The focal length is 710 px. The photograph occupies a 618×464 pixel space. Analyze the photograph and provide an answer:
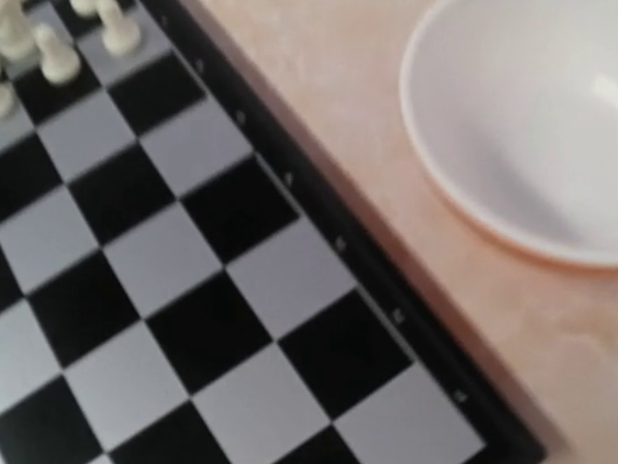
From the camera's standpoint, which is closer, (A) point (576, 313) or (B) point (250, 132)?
(A) point (576, 313)

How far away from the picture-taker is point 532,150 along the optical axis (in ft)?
0.825

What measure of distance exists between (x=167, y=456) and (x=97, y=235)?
0.082m

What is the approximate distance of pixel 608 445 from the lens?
0.213 meters

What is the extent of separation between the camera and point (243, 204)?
24.6cm

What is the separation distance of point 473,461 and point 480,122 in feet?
0.383

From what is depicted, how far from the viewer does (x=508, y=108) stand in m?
0.253

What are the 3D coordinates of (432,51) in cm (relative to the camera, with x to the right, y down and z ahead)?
(4.0, -5.9, 22.5)

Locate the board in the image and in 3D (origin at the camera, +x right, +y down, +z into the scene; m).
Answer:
(179, 316), at (-0.042, 0.027, 0.230)

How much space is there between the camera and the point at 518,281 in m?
0.241

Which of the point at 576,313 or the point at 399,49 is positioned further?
the point at 399,49

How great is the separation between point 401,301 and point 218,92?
10.8 cm

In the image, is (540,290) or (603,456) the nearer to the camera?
(603,456)

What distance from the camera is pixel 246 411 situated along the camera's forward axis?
0.702 feet

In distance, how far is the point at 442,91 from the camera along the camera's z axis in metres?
0.229

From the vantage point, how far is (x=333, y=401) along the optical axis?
0.698 ft

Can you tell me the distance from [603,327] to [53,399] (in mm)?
184

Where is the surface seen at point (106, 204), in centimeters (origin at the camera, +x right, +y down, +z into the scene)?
(-7.2, -1.0, 25.2)
